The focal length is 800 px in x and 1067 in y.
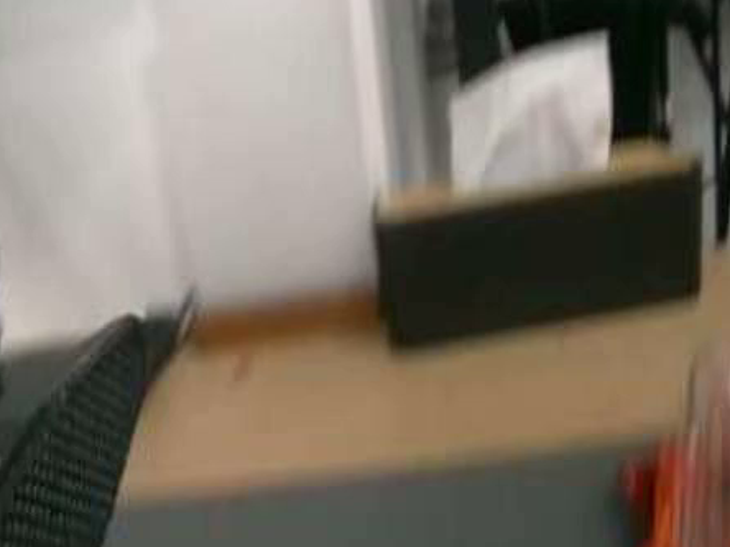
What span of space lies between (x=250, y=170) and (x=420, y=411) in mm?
210

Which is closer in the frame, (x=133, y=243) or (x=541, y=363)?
(x=541, y=363)

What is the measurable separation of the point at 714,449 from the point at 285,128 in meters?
0.396

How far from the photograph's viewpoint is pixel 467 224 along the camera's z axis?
1.768 ft

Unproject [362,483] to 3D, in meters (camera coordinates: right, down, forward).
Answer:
(-0.001, 0.084, 0.431)

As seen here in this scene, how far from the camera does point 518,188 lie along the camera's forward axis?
0.553 meters

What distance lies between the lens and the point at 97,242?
2.258ft

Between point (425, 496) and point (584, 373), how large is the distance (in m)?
0.143

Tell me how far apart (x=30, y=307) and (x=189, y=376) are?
0.642 feet

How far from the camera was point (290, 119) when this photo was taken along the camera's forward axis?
602 millimetres

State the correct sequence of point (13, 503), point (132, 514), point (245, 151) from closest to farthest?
point (13, 503) < point (132, 514) < point (245, 151)

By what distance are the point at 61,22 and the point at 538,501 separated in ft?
1.586

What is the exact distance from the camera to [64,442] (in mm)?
100

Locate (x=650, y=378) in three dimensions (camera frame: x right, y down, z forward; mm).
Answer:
(172, 48, 478)

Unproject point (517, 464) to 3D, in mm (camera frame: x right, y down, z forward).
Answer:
(80, 75, 419)

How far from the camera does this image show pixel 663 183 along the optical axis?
0.534 meters

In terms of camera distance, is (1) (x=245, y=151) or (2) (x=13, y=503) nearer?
(2) (x=13, y=503)

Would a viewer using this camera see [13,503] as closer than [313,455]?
Yes

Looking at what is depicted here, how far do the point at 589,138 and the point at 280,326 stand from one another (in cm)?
26.1

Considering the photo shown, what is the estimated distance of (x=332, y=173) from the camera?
0.613 meters

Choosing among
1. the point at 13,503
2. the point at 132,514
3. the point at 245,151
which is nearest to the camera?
the point at 13,503

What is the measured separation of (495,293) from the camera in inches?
21.67

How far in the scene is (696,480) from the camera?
26.4cm
